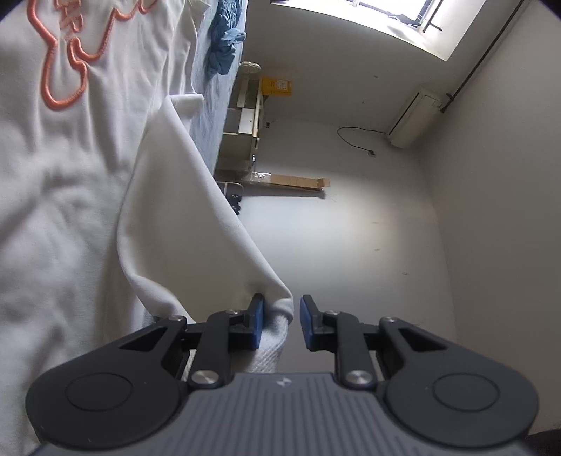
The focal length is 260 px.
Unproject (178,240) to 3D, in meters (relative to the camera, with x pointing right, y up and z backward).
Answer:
(-0.073, 0.001, -0.175)

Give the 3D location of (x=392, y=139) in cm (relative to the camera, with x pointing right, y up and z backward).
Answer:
(126.9, 117.4, -266.5)

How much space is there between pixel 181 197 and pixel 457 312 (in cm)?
276.5

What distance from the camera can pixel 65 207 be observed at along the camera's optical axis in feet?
0.354

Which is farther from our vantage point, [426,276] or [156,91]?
[426,276]

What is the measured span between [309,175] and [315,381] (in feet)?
7.768

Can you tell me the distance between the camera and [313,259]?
207.1 cm

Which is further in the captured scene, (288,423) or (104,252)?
(104,252)

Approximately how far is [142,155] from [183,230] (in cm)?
7.1

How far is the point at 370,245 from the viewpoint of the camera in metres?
2.223

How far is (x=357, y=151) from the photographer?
2577 millimetres

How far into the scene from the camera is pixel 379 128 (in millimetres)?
2697

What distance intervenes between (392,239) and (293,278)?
1039 mm

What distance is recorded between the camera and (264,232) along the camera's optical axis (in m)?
2.058

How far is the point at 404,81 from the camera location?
2057 millimetres

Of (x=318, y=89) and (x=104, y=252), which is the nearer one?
(x=104, y=252)

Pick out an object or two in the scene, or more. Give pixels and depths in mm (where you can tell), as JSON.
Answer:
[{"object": "grey-blue bed cover", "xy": [207, 116]}, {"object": "white sweatshirt", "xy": [81, 182], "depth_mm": 121}, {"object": "orange embroidered lettering", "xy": [82, 71]}, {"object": "crumpled blue garment", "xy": [224, 42], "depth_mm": 447}]

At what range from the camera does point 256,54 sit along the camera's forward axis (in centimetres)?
181.2
